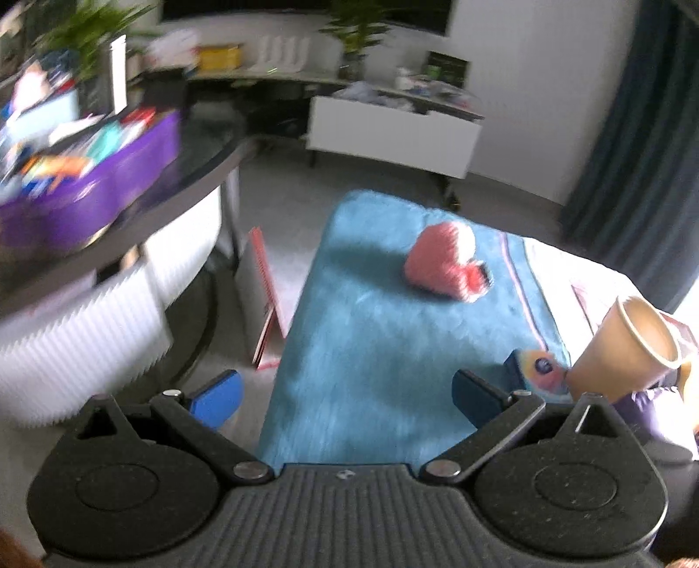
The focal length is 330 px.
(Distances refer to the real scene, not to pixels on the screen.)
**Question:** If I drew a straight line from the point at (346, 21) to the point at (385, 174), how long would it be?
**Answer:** Around 72.8 centimeters, point to point.

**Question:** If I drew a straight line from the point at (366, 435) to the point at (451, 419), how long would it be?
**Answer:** Around 6.6 centimeters, point to point.

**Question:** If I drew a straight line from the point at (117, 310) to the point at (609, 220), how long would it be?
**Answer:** Around 161.5 centimeters, point to point.

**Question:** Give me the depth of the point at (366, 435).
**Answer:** Maybe 20.6 centimeters.

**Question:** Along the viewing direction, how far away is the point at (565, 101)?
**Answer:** Estimated at 111.1 centimeters.

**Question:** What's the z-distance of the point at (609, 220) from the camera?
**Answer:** Somewhere near 104.9 centimeters.

